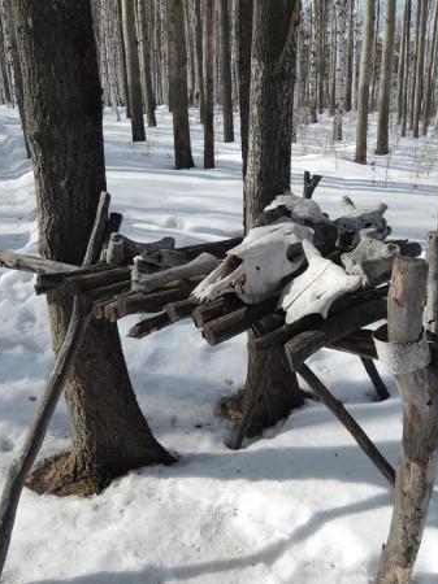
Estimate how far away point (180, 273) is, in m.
2.13
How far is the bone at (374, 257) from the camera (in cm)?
191.3
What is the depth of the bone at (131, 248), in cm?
245.5
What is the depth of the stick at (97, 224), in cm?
248.4
